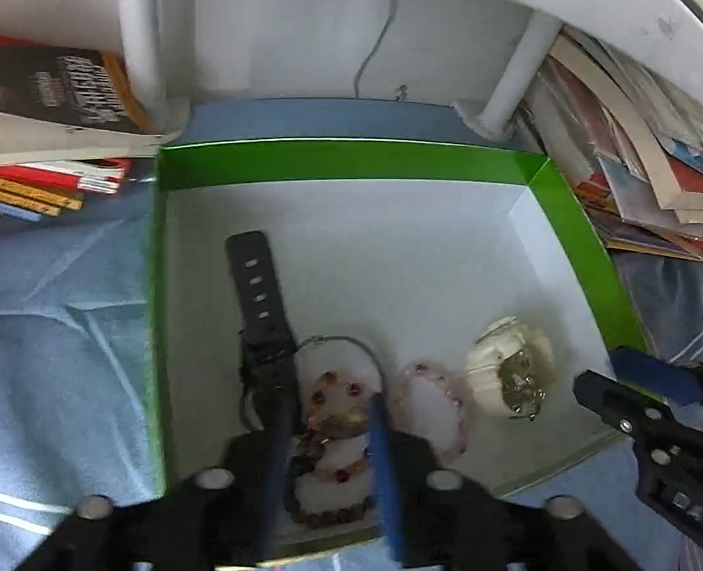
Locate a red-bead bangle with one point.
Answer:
[335,393]

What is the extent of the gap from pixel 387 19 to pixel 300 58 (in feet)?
0.317

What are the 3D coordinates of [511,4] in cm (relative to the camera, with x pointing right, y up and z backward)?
(17.5, 29.9, -32.3)

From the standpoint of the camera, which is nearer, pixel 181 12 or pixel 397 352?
pixel 397 352

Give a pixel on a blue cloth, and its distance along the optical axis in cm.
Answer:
(0, 383), 16.8 cm

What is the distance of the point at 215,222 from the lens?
9.50 inches

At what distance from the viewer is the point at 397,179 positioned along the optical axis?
0.862 ft

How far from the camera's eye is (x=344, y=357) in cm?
23.1

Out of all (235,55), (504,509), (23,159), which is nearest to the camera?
(504,509)

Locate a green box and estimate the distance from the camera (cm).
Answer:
[567,203], 26.1 cm

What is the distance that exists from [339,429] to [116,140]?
230mm

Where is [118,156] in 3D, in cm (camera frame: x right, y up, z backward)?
(-15.3, 8.8, -22.4)

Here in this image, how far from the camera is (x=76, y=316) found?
0.203 metres

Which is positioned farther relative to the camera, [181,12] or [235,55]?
[235,55]

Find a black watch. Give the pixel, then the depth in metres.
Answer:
(261, 306), 0.151 metres

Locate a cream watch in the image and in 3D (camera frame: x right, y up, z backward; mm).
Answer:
[511,364], at (98, -47, -226)

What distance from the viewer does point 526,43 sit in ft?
1.002

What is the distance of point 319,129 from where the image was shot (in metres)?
0.352

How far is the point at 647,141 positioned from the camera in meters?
0.235

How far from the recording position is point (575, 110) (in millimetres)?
291

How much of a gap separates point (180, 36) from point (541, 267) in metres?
0.373

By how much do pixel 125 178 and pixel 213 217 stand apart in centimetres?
9.4

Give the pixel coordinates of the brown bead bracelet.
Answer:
(326, 504)
